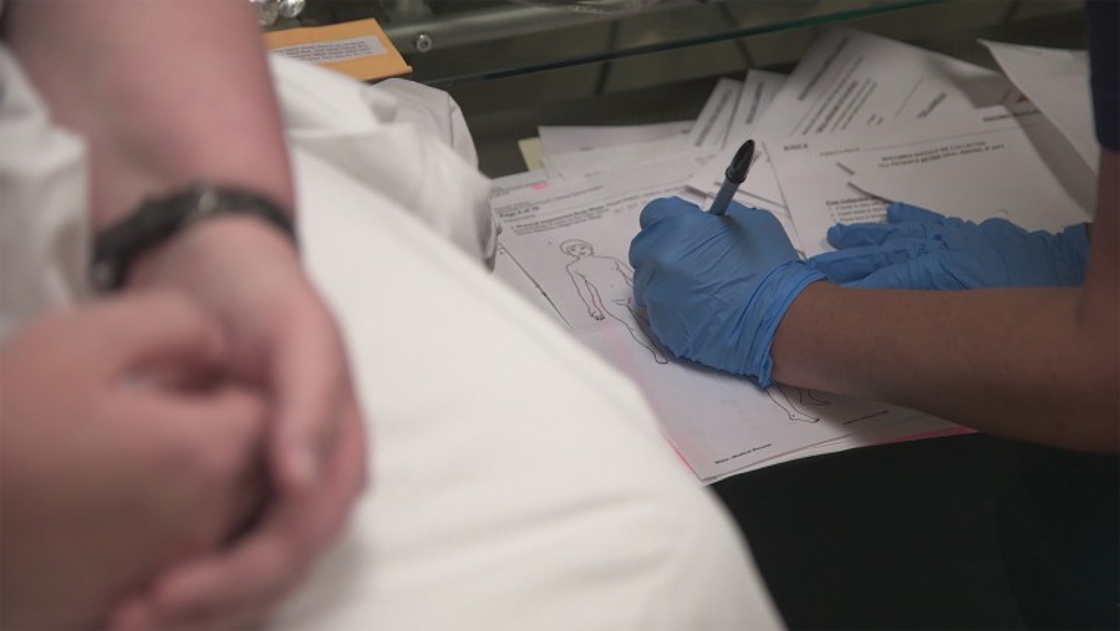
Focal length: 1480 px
- Measure the paper form with body diagram at (616, 329) for me, longest side. Use centimeters. Use a full sentence.
- From one end to the other, the paper form with body diagram at (616, 329) is roughly 27.3 cm.
- Can you estimate how wide the black marker at (733, 177) actually is in centimeters? Use a full sentence.
- The black marker at (733, 177) is approximately 1.3 cm in width.
- For the log: distance between the paper form with body diagram at (616, 329) and the black marker at (733, 177) in centimeters? Use a full sentence.
- From the paper form with body diagram at (616, 329) to the black marker at (733, 177) it is 12.8 cm.
- Tell me the distance from the camera to the paper form with body diagram at (616, 329). Use centimeters. Use a full sentence.
- From the look of it, the paper form with body diagram at (616, 329) is 99.5 cm from the camera.
